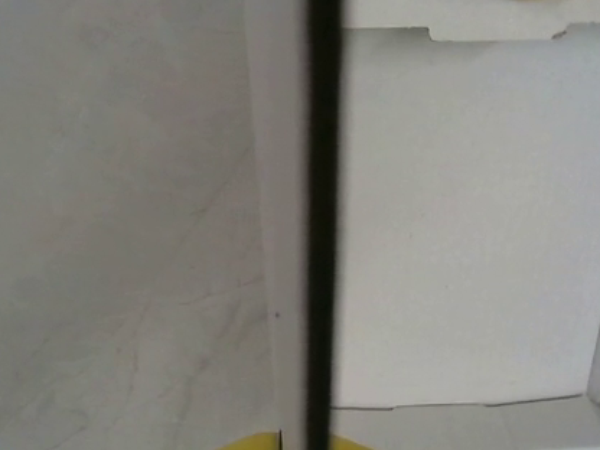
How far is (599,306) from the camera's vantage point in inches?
8.83

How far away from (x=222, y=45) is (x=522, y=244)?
0.168m

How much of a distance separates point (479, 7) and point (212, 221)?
15.2 centimetres

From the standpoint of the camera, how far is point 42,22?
0.948 ft

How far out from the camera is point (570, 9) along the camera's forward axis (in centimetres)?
15.9

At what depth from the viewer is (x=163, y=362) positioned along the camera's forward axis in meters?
0.257

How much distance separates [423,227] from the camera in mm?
216

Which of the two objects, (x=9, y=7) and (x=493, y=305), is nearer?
(x=493, y=305)

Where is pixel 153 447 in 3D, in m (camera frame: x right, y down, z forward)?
(-0.066, 0.101, 0.250)

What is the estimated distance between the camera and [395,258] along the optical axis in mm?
220

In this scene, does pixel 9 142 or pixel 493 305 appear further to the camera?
pixel 9 142

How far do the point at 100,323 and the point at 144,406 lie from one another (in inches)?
1.72

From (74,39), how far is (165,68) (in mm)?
50

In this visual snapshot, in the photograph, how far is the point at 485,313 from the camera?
227 mm

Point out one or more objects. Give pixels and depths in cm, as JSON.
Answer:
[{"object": "paper box", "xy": [472, 224], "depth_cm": 21.6}]

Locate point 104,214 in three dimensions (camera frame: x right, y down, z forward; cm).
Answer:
(-9.4, -0.5, 27.0)

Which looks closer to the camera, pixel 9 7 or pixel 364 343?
pixel 364 343

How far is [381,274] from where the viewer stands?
0.222m
